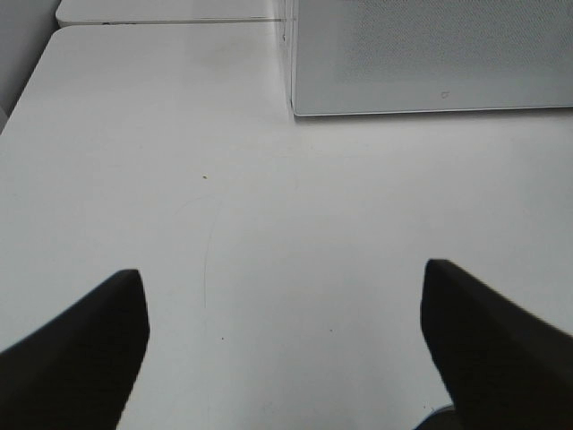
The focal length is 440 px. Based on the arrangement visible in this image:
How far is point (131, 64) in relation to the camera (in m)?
0.637

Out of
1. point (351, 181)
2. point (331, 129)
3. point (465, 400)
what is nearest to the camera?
point (465, 400)

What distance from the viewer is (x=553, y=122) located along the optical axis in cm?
54.9

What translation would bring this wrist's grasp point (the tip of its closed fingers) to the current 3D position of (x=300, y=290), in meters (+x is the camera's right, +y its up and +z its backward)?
(0.014, -0.055, -0.280)

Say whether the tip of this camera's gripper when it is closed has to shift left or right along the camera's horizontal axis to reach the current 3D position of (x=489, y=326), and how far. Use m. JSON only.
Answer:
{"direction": "right", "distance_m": 0.040}

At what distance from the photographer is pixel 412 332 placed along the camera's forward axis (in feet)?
1.230

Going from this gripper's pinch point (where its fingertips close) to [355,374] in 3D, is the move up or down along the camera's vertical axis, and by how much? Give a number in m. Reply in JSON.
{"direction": "down", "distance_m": 0.110}

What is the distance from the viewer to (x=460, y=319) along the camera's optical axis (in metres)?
0.100

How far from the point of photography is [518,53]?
48.0cm

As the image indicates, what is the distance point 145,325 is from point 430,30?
1.416ft

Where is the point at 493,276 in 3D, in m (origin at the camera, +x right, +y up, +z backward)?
(0.192, -0.074, -0.409)

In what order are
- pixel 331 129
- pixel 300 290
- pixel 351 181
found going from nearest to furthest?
pixel 300 290, pixel 351 181, pixel 331 129

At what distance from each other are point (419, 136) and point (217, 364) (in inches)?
13.66

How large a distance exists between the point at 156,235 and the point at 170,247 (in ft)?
0.073

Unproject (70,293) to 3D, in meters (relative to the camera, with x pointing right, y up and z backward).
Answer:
(-0.193, -0.088, -0.401)

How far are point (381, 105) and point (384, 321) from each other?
0.860 ft

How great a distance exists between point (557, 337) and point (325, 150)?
44.6cm

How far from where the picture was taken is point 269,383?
348 millimetres

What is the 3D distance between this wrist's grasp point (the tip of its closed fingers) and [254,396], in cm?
25.4

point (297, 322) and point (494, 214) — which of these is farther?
point (494, 214)

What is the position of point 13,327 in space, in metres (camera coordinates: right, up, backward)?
(-0.231, -0.112, -0.380)

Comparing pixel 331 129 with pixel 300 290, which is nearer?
pixel 300 290

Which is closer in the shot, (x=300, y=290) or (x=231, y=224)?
(x=300, y=290)

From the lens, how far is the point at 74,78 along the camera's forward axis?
0.615 metres

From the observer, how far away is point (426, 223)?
0.449 m

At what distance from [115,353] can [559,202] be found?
0.488 m

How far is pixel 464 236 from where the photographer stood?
43.8 centimetres
